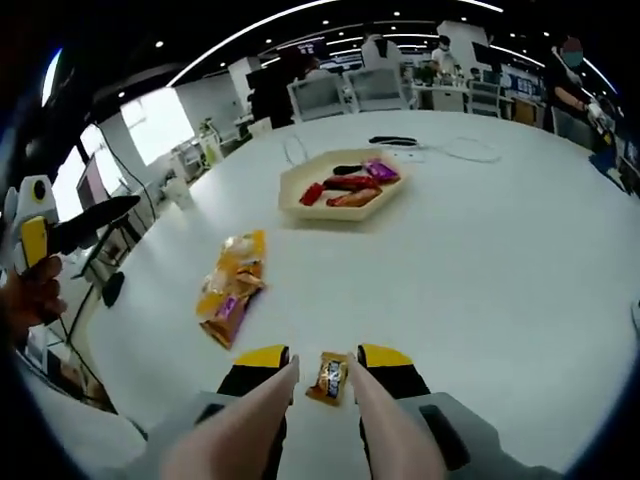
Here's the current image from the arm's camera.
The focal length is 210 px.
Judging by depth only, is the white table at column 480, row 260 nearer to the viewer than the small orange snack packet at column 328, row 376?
No.
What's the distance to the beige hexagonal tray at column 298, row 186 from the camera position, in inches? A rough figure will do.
Around 14 inches.
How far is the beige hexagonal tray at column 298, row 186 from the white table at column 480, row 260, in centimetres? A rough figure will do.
Around 30 centimetres.
